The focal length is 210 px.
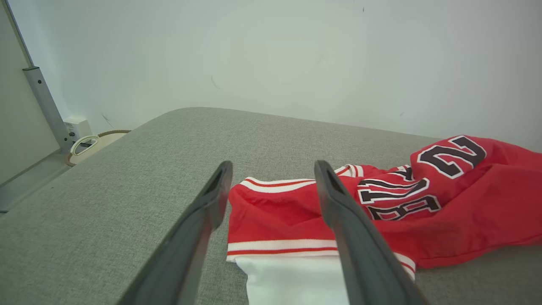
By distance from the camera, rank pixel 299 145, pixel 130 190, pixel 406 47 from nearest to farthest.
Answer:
pixel 130 190 < pixel 299 145 < pixel 406 47

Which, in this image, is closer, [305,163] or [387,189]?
[387,189]

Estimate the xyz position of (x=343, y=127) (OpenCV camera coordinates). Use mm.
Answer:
(152, -70, 423)

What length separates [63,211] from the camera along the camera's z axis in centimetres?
21.1

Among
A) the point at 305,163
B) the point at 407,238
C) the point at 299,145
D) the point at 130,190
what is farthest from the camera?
the point at 299,145

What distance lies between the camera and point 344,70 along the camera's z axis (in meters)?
0.536

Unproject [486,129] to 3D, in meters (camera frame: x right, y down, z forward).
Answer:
(0.611, -0.088, 0.547)

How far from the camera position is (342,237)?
0.232 feet

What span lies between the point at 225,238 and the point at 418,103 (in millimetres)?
614

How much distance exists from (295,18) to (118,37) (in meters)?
0.506

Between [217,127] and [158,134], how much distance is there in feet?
0.326

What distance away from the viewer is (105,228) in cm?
19.3

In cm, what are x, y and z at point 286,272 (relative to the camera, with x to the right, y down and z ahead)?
(1.4, 9.2, 16.9)

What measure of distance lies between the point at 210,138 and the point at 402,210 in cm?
27.6

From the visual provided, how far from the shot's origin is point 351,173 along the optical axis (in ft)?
0.822

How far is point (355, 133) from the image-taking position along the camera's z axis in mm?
396

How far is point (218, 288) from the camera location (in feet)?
0.527

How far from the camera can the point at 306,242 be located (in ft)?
0.587

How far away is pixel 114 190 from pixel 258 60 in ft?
1.538

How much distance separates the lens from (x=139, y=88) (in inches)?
25.31

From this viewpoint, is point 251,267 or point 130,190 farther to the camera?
point 130,190

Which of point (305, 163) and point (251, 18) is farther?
point (251, 18)

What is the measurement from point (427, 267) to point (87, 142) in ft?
3.182
